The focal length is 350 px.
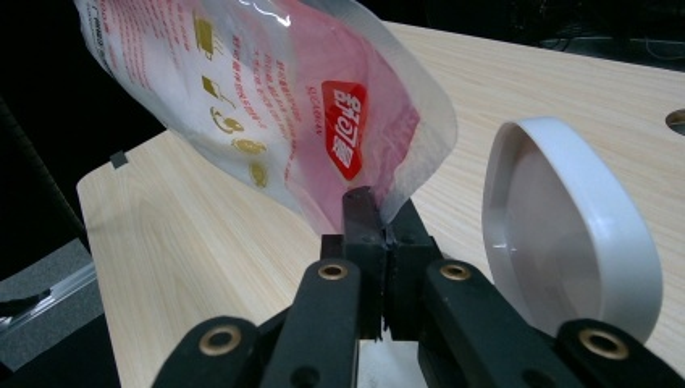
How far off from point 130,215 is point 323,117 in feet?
1.285

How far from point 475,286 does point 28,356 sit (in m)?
1.464

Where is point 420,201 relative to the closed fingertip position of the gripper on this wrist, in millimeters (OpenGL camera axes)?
(65, -1, -218)

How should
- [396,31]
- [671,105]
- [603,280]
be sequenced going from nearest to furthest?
[603,280] → [671,105] → [396,31]

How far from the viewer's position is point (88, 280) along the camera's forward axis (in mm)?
1203

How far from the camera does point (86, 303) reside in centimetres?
114.8

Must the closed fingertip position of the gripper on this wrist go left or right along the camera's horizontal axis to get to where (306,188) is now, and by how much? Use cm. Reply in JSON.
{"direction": "left", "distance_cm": 2.6}

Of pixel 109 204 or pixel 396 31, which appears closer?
pixel 109 204

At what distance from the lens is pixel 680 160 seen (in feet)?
0.969

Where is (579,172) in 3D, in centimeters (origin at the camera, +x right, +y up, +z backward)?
(5.8, 0.5, -8.5)

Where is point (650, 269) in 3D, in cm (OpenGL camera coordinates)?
(6.4, -1.6, -7.3)

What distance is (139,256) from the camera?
36.8 cm

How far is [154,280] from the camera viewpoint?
33.8 centimetres

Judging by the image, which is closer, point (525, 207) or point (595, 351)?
point (595, 351)

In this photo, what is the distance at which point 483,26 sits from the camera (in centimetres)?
147.9

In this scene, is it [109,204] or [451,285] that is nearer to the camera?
[451,285]

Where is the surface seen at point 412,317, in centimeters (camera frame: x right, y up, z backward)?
(1.6, -2.8, -8.0)

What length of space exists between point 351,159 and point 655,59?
181.9cm

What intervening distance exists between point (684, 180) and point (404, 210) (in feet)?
1.033

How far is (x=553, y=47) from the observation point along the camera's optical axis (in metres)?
1.588

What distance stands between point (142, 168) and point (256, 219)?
24.0 centimetres

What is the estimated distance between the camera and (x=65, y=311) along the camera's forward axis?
1.142 m

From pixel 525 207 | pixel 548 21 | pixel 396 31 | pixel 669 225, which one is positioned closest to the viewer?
pixel 525 207

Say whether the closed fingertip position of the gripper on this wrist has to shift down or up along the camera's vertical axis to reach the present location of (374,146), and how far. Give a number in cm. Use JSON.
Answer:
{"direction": "up", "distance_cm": 2.1}

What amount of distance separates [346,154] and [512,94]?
36.6 centimetres

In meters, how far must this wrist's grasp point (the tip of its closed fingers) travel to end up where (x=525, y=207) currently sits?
0.066

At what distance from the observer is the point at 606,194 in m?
0.080
